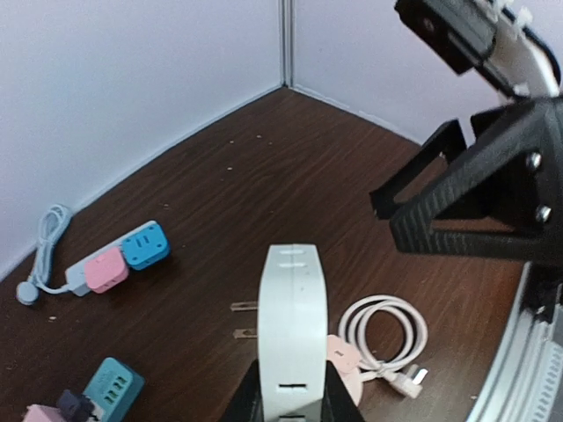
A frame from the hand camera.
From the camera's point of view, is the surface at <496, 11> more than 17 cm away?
No
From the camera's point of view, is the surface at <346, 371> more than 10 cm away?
Yes
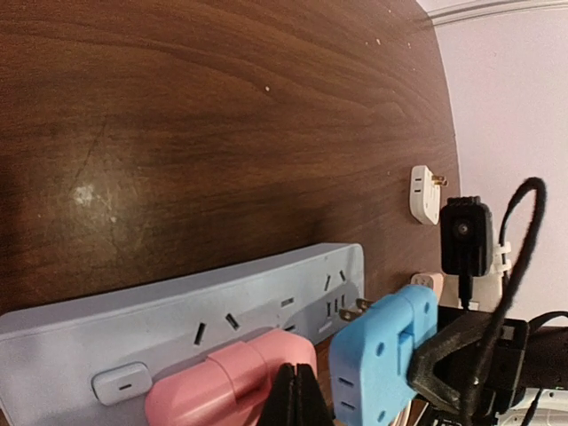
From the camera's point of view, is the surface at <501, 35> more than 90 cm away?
No
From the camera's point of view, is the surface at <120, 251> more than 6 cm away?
Yes
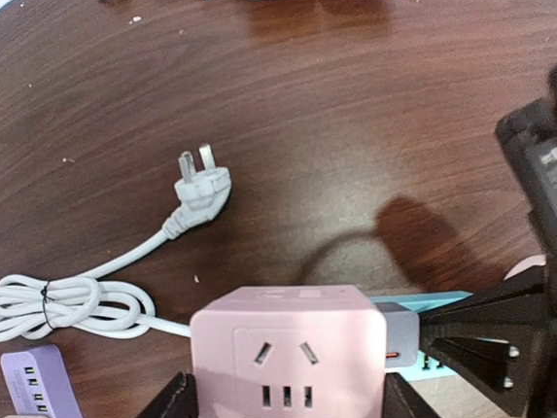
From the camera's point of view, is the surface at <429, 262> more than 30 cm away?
No
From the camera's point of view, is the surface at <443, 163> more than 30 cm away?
No
